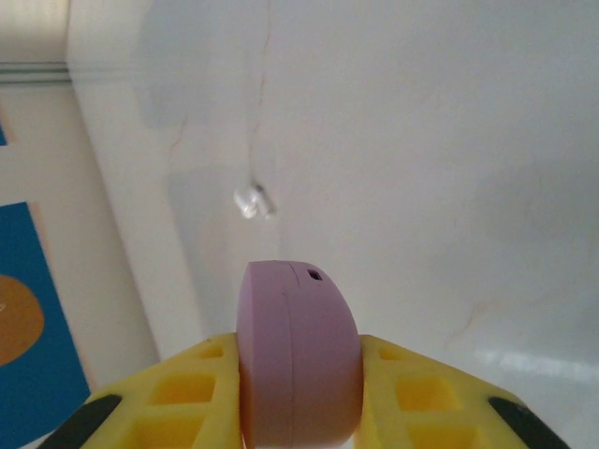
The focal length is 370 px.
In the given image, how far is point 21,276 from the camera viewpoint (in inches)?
25.91

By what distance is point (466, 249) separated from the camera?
14.1 cm

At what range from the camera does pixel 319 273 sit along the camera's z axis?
9.2 centimetres

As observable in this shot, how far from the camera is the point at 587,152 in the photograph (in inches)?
4.07

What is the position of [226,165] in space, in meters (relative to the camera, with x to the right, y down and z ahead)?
(-0.054, -0.045, 0.281)

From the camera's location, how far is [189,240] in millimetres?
396

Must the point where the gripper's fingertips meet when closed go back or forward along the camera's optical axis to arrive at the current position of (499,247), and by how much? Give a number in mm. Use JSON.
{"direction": "forward", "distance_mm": 37}

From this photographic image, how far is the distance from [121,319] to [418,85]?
762mm

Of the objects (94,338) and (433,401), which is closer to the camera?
(433,401)

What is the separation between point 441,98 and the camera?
0.437ft

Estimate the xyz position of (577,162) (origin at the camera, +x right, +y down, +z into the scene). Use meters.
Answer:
(0.081, -0.018, 0.106)

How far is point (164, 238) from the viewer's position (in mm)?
476

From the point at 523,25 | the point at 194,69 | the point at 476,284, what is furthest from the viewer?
the point at 194,69

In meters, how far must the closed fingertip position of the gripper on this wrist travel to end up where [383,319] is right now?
0.10

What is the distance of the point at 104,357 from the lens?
71.3 cm

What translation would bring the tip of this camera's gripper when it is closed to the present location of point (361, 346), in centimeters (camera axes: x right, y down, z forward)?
(1.3, -0.6, -1.0)

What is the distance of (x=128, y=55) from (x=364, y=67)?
0.34 m

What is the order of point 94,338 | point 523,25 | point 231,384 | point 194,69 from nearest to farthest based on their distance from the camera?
point 231,384 → point 523,25 → point 194,69 → point 94,338

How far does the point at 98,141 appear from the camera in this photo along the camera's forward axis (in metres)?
0.66

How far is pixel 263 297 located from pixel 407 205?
0.10m

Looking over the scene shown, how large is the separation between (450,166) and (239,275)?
0.714 feet

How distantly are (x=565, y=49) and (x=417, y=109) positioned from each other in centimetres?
4.9

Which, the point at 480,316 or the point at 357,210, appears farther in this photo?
the point at 357,210

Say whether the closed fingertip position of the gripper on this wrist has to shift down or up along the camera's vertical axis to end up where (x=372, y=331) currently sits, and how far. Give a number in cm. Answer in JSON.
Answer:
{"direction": "down", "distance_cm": 2.4}

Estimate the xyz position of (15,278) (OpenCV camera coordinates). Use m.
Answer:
(-0.506, 0.096, 0.653)

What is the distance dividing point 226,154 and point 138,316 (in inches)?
23.83

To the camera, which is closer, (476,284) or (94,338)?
(476,284)
